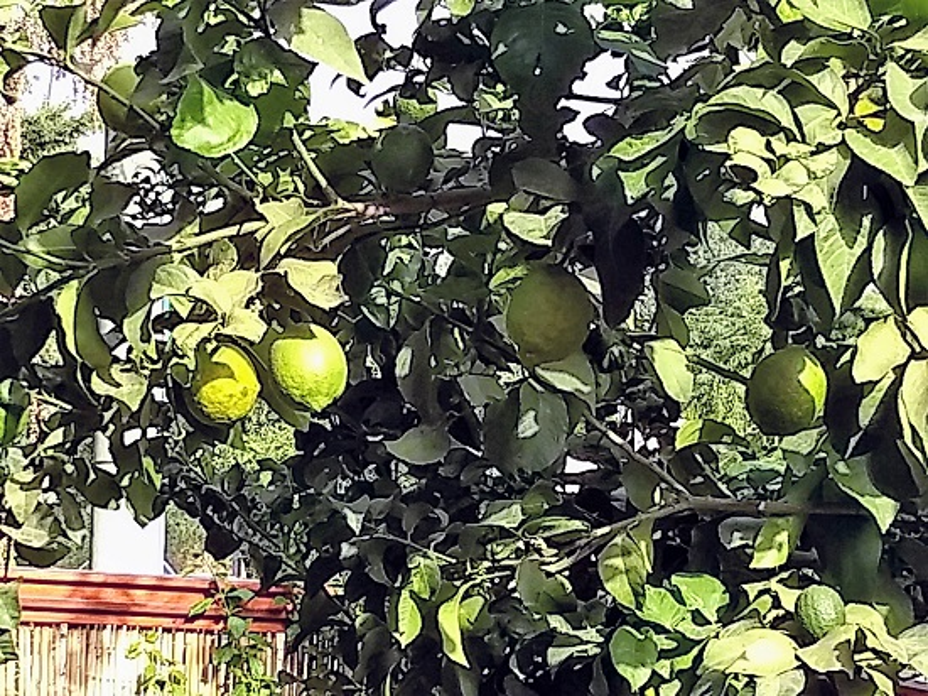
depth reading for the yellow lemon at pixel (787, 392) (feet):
5.5
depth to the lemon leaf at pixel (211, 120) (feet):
5.5
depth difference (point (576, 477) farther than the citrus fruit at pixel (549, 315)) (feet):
1.7
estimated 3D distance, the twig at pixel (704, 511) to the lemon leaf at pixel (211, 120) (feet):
1.9
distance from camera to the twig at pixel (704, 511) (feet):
6.3
